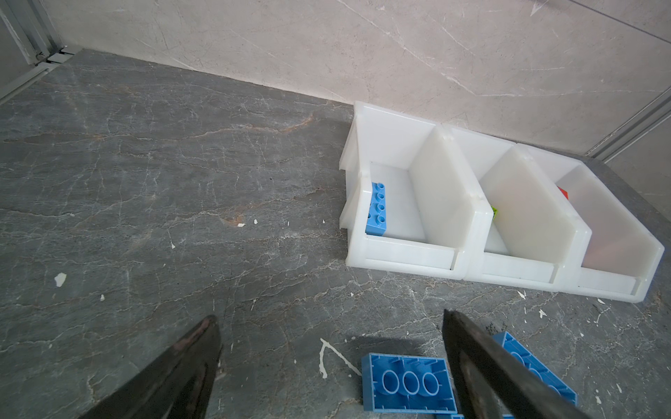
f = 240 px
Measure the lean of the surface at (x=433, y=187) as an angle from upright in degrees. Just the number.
1
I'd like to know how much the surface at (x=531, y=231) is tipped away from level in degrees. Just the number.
90
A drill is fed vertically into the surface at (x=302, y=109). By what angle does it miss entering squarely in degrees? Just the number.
0
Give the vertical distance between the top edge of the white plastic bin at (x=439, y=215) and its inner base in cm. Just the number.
7.5
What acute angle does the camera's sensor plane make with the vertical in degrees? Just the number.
50
